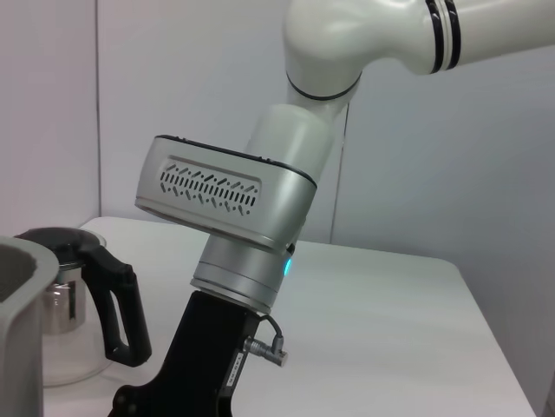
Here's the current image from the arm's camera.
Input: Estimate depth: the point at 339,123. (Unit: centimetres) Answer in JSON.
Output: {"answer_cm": 80.6}
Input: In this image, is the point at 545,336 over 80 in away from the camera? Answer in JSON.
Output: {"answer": false}
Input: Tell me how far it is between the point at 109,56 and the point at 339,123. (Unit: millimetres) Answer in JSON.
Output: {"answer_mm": 357}
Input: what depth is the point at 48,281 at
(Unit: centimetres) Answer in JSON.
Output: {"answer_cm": 23.8}
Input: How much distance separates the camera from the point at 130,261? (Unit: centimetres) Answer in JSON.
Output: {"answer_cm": 72.1}
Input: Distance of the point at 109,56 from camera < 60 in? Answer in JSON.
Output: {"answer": true}
